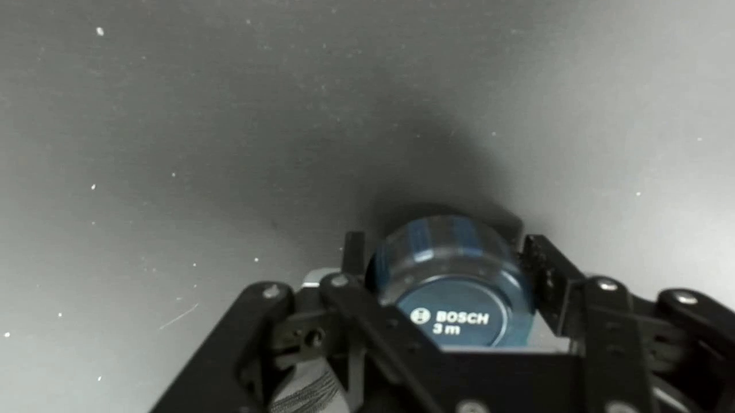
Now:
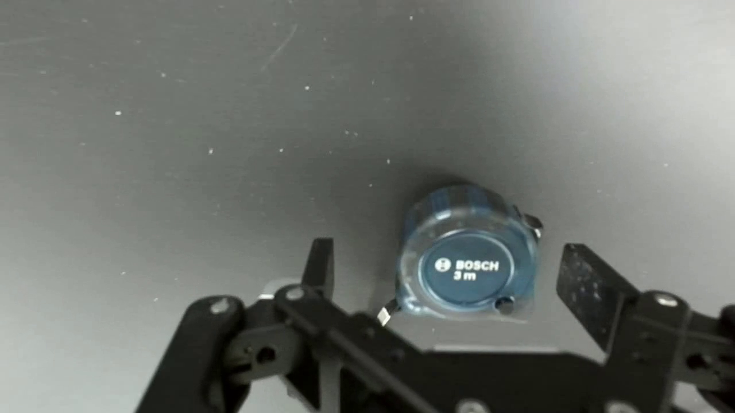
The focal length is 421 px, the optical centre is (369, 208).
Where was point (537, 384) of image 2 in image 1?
on the gripper
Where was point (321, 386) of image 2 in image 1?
on the gripper
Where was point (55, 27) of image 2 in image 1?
out of view
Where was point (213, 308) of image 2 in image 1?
on the gripper
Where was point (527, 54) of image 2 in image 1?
hidden
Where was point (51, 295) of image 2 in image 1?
out of view
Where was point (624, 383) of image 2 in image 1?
on the gripper
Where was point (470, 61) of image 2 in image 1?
hidden
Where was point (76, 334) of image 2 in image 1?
out of view
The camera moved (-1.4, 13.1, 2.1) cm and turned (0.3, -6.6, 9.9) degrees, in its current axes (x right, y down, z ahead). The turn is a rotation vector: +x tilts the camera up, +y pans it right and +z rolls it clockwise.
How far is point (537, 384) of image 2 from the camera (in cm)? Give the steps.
Match in image 1: it moves with the camera, so can't triangulate
Depth by eye ≈ 8.6 cm
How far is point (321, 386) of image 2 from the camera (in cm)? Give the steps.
Match in image 1: it moves with the camera, so can't triangulate
Depth by eye ≈ 9.8 cm
